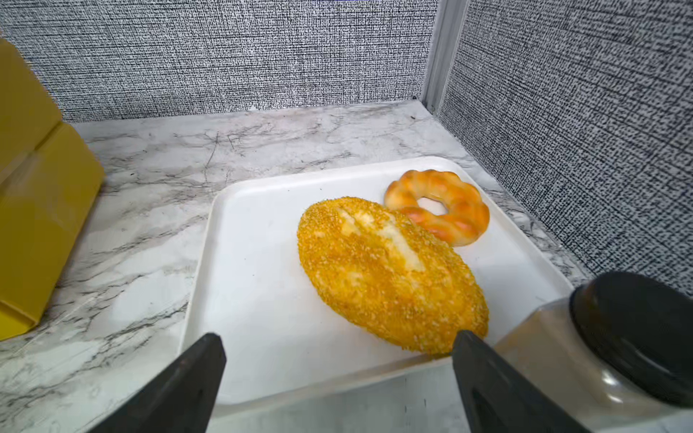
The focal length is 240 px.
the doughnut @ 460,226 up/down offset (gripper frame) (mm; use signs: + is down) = 27
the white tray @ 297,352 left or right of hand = left
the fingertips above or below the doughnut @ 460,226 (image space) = below
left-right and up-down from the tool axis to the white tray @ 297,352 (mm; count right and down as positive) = (-31, 81)
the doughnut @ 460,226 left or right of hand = right
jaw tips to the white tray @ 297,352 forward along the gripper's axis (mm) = 54
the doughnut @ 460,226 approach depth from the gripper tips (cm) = 13.7
